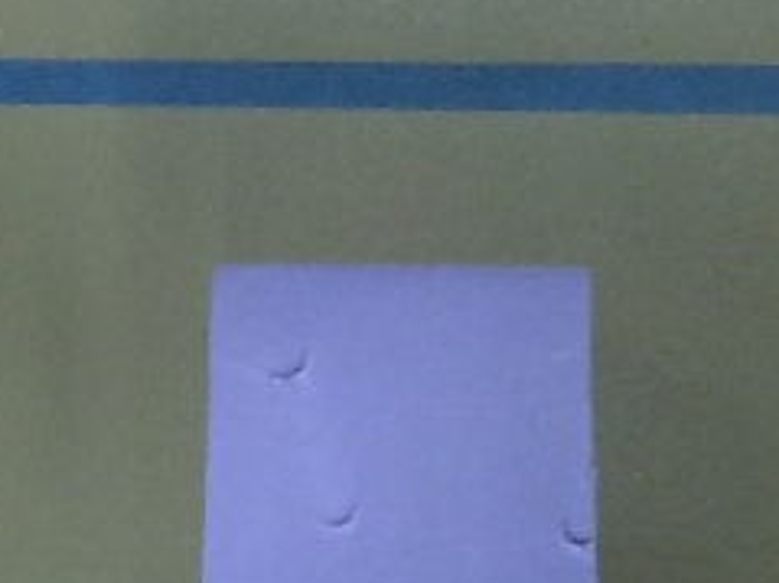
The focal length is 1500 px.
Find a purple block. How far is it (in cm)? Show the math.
Pixel: (399, 412)
Opposite edges: (210, 462), (591, 462)
Size in the image = 591 - 210 = 381 px
True size ≈ 6.0 cm
Depth = focal length * true size / size in the image = 1500 * 6.0 / 381 = 23.6 cm
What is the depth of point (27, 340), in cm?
31.2
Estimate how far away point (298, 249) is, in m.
0.31
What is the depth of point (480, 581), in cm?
23.1
